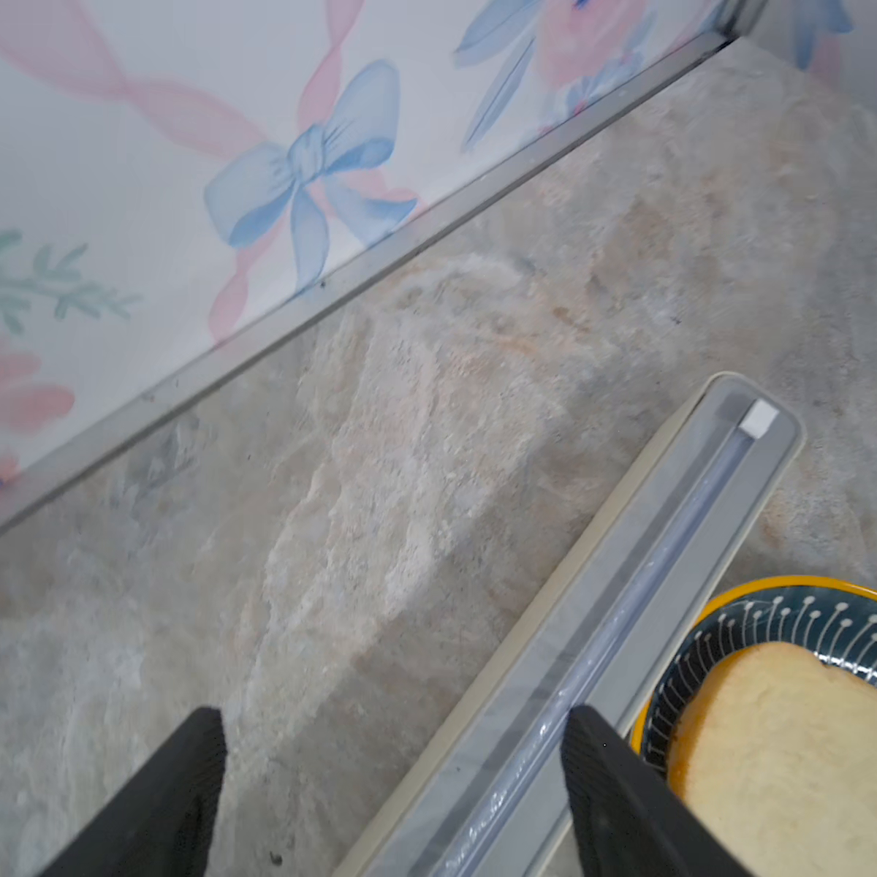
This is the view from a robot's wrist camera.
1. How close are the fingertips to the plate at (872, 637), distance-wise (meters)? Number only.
0.284
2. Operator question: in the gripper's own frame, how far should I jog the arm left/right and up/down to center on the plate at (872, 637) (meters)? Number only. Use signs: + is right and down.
[0.238, 0.103]
